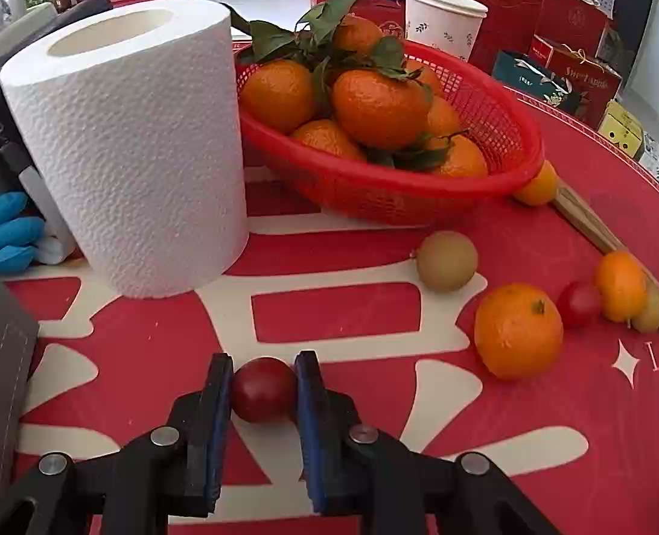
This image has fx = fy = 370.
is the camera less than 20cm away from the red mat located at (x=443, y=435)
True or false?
True

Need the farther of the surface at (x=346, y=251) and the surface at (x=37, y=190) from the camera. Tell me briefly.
Looks like the surface at (x=346, y=251).

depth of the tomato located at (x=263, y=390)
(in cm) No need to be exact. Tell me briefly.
I'd say 10cm.

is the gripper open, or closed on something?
closed on a small red round item

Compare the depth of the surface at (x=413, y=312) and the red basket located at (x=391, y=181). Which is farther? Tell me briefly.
Farther: the surface at (x=413, y=312)

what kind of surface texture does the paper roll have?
bumpy, embossed

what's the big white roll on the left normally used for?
wiping up spills and cleaning

